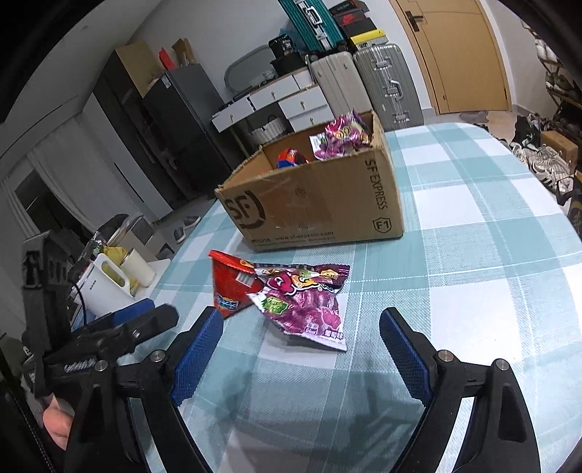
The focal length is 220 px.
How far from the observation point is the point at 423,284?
17.3 cm

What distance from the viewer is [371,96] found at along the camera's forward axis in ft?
4.145

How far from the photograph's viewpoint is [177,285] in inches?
14.47

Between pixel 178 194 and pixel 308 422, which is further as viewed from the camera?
pixel 178 194

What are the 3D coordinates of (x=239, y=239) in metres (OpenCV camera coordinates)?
(-0.105, -0.021, 0.369)

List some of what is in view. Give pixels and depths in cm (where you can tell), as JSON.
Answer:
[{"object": "purple bag", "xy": [304, 302], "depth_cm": 17.6}, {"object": "red bag", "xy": [229, 287], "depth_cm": 22.7}, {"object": "box", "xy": [315, 210], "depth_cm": 22.3}, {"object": "white jug", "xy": [109, 284]}]

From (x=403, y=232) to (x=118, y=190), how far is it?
3759 millimetres

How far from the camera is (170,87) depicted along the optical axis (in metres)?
1.364

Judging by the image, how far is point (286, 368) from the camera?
17.4cm

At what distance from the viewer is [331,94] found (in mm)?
1333

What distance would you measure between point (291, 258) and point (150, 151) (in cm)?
288.2

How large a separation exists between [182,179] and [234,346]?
274.6 cm

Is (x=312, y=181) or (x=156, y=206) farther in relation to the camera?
(x=156, y=206)

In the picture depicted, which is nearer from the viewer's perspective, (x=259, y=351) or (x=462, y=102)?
(x=259, y=351)

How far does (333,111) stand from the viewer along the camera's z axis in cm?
143.5

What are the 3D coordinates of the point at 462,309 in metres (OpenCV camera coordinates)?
(0.128, 0.046, 0.140)

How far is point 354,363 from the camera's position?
0.505ft

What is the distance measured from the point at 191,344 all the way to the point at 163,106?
2447mm
